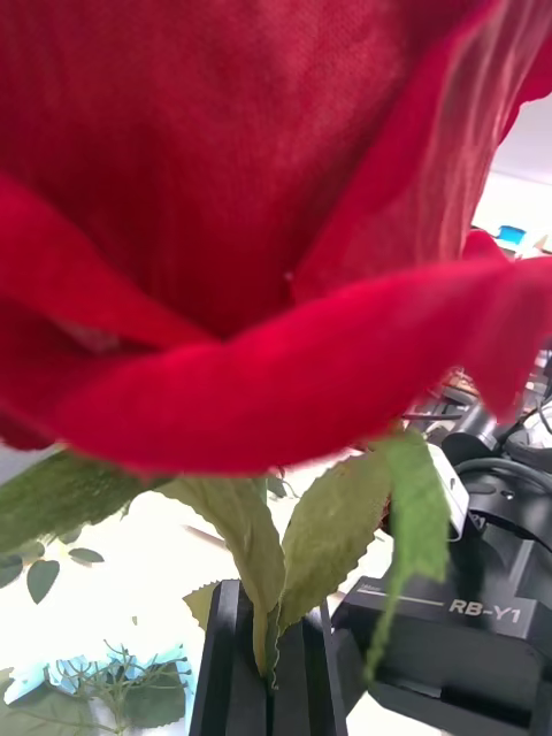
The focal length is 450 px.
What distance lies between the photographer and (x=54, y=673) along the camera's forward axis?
1.329ft

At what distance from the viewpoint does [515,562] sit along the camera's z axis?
206 mm

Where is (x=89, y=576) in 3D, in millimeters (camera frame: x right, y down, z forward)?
(-214, 242, 519)

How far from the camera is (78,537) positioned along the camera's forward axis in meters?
0.56

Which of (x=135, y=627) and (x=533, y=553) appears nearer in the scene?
(x=533, y=553)

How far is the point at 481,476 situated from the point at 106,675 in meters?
0.37

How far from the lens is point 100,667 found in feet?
1.38

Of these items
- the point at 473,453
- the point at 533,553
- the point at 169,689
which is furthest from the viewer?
the point at 169,689

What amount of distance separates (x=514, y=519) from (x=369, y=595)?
3.29 inches

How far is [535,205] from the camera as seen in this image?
5.44 m

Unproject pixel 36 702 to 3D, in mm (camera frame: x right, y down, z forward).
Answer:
(-200, 282, 376)

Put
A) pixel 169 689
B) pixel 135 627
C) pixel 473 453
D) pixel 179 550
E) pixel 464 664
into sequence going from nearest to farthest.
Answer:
pixel 464 664, pixel 473 453, pixel 169 689, pixel 135 627, pixel 179 550

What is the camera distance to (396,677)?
0.21m

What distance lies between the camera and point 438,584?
0.676 ft

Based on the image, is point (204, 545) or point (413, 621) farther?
point (204, 545)

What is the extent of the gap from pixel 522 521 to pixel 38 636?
45.0 centimetres

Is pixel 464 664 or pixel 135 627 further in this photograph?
pixel 135 627

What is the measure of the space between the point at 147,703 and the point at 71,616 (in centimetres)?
12.4

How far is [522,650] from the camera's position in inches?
6.64

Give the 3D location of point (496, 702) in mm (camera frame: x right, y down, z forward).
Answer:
(92, 138, 184)

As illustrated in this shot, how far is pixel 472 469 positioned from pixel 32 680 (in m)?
0.41

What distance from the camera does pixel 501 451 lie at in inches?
11.05

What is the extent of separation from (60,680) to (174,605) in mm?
141
